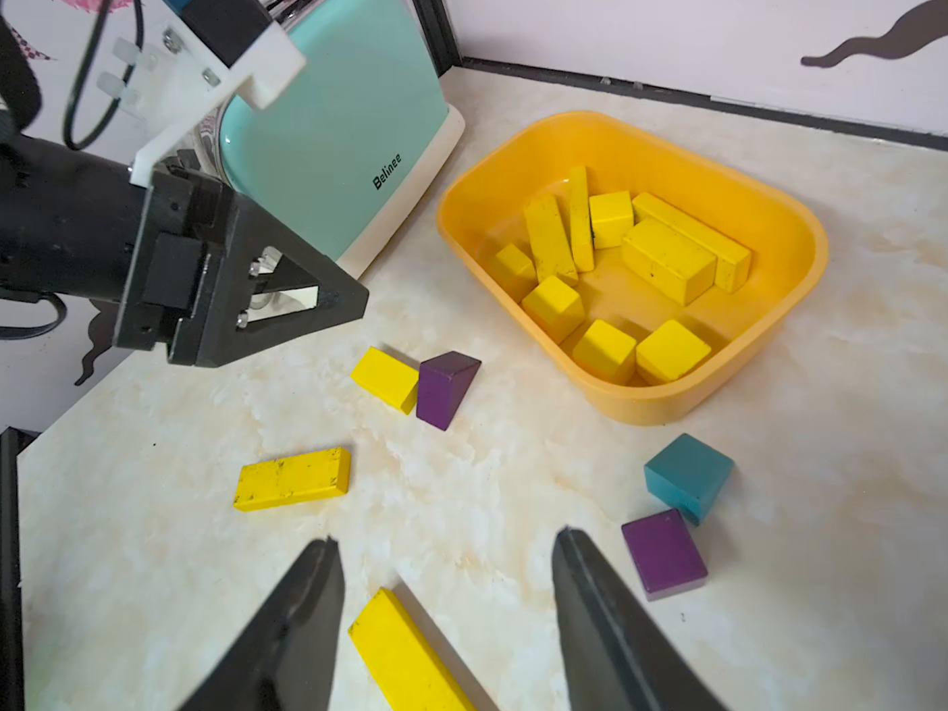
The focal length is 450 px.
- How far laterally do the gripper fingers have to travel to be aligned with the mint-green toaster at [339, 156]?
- Left by 9.9 centimeters
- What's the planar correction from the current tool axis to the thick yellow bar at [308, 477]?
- Left by 10.4 centimeters, down by 16.8 centimeters
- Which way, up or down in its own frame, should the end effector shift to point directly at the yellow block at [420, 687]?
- Down
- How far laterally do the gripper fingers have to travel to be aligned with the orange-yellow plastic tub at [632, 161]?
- Right by 14.4 centimeters
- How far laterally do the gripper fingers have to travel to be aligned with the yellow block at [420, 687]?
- Left by 1.5 centimeters
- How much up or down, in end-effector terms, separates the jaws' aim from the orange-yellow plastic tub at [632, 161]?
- Up by 2.1 centimeters
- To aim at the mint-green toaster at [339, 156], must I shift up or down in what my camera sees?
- Up
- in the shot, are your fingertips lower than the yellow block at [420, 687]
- No
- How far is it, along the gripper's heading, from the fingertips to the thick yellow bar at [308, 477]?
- Roughly 18.2 centimeters
